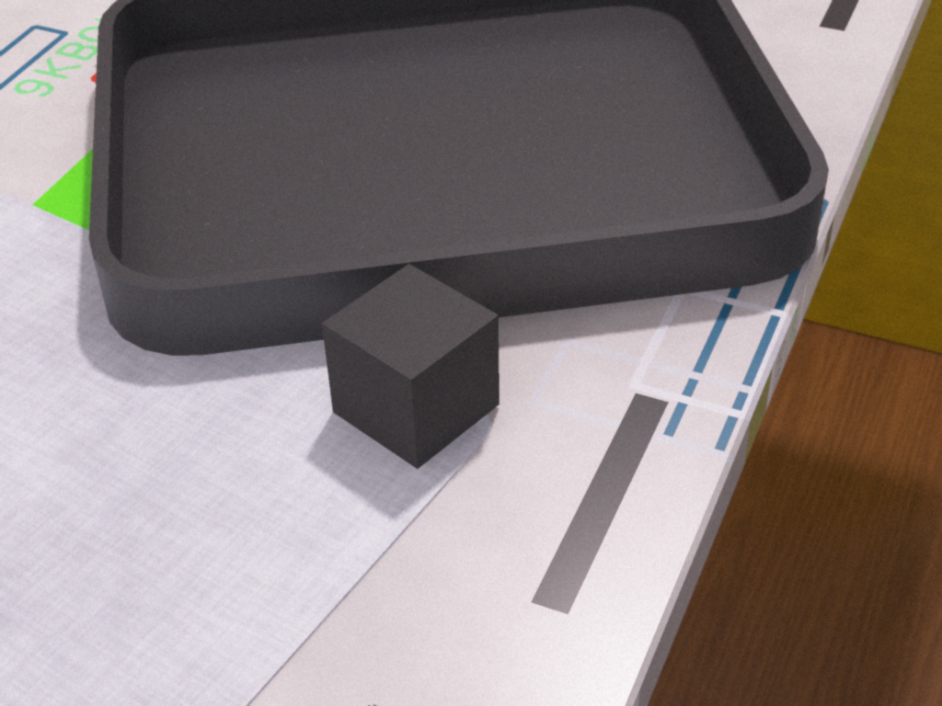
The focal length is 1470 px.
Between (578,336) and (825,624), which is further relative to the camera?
(825,624)

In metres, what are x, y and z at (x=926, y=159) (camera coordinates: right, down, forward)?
(0.482, -0.205, 1.555)

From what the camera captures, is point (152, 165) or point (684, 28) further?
point (684, 28)

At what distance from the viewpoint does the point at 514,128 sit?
25.96 inches

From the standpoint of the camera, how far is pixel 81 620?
466 mm

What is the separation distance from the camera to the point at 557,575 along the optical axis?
0.476 m

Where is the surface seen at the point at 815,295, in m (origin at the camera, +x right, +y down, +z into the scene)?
(0.405, -0.068, 1.729)

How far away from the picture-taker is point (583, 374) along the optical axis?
54.6 cm

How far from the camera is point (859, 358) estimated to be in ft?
5.608

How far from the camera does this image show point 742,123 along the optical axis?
2.158 feet

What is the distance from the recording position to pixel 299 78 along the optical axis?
69.5cm

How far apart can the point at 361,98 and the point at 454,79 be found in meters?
0.045

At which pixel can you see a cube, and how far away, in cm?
(413, 364), 48.7 cm

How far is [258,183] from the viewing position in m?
0.633

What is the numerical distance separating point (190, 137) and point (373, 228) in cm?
11.0

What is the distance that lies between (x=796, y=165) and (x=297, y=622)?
0.285 m

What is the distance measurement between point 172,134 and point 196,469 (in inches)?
8.17
